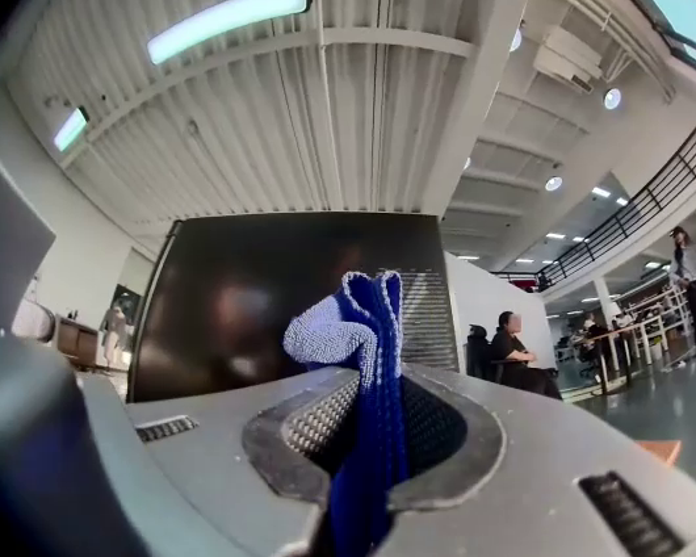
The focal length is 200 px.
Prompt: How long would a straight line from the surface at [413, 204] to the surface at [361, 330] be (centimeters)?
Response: 266.3 centimeters

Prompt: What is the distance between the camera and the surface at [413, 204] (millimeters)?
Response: 2412 millimeters

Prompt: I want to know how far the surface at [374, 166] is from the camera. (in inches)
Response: 76.3 inches

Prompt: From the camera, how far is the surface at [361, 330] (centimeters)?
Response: 9.7 centimeters

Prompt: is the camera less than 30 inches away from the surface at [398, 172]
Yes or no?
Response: no

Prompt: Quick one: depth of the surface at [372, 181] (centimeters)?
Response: 214.8 centimeters

